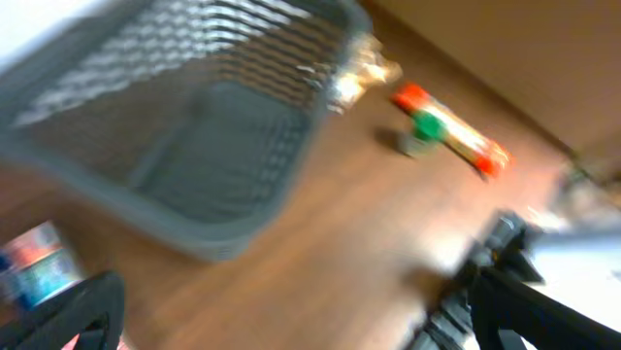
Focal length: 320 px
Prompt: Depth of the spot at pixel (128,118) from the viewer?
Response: 0.49 metres

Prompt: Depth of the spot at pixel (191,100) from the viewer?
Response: 0.63 metres

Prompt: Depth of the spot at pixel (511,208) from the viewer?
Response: 0.71 metres

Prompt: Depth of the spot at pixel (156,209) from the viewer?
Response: 0.27 metres

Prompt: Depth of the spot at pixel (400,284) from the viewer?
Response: 0.57 metres

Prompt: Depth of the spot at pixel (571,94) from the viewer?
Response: 0.79 metres

